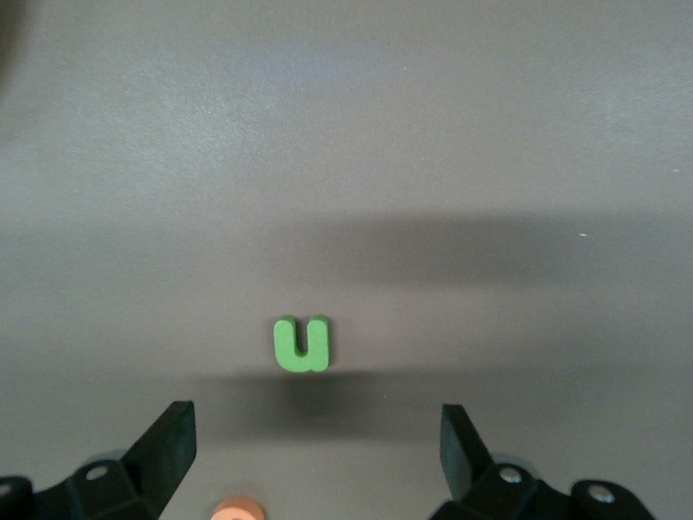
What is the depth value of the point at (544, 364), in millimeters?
189 millimeters or so.

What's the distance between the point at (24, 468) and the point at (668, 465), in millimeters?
About 313 millimeters.

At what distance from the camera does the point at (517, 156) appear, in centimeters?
Roughly 17.2 centimeters from the viewpoint.

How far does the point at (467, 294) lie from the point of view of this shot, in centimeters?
The point at (467, 294) sits about 18.4 centimeters away.

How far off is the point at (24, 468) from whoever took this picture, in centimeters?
20.7 centimeters or so.

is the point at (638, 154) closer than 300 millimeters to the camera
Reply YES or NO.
YES.

